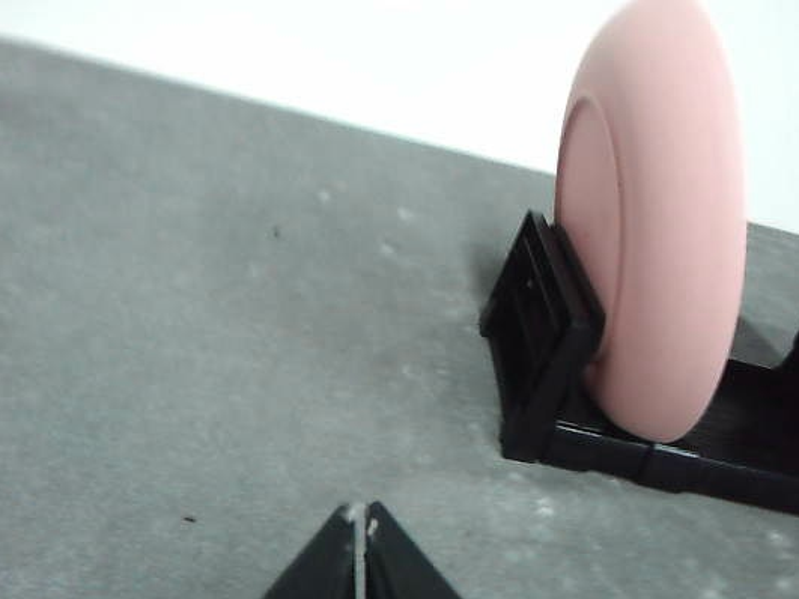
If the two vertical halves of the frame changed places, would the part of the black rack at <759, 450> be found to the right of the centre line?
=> No
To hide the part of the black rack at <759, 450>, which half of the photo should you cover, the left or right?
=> Right
